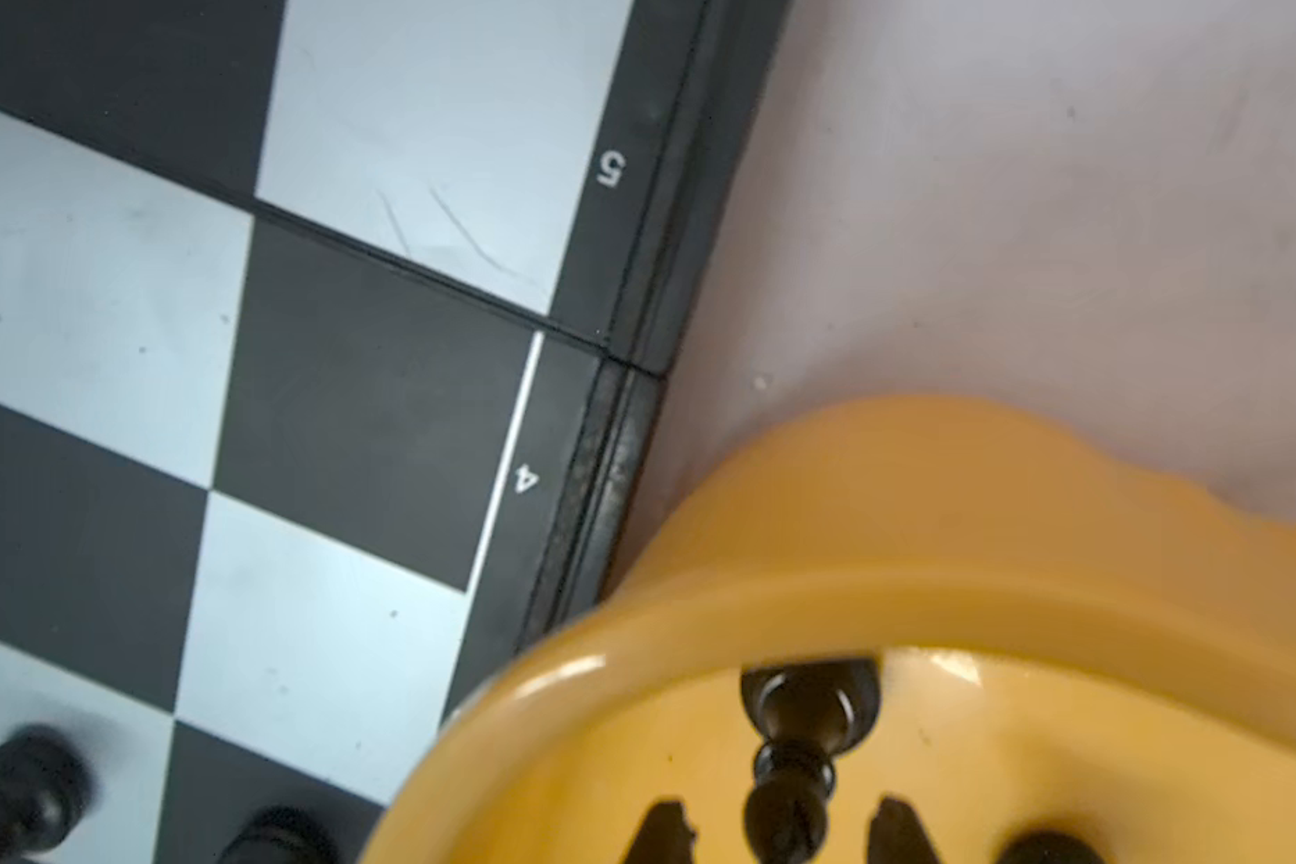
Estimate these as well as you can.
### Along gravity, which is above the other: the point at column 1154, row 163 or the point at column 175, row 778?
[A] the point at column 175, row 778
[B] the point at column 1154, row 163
A

